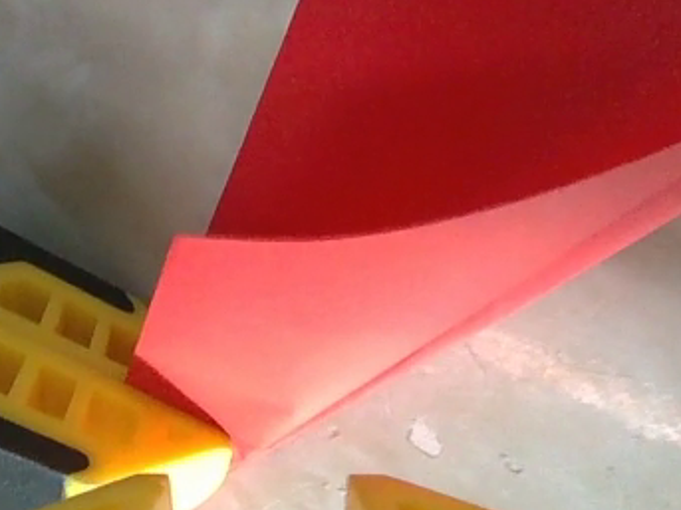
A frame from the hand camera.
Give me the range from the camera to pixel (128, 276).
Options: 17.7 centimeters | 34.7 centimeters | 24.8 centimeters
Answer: 17.7 centimeters
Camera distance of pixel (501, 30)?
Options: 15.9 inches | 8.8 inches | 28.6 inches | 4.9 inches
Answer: 4.9 inches
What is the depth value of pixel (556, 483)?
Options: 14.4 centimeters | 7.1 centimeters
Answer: 14.4 centimeters
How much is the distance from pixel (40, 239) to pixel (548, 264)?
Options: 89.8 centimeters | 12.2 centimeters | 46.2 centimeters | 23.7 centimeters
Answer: 12.2 centimeters
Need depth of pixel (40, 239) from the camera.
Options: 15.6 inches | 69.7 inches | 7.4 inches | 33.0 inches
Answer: 7.4 inches
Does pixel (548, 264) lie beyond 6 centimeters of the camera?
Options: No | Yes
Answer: Yes
